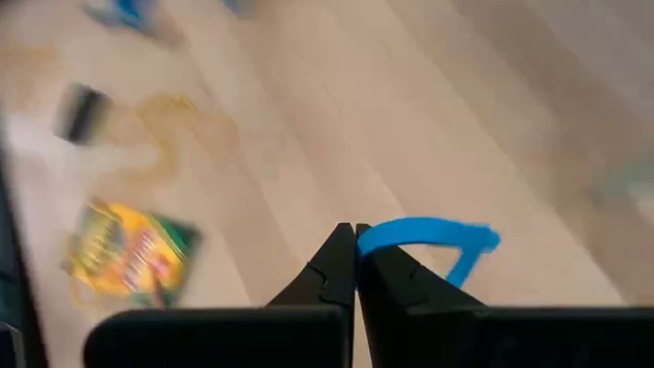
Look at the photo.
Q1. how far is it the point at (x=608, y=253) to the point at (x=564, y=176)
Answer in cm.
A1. 5.9 cm

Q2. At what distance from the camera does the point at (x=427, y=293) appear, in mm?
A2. 62 mm

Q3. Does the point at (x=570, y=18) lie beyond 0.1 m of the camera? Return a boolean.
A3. True

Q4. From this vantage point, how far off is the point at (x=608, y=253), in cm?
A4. 22.9 cm

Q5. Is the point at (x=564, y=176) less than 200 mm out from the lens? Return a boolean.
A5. False

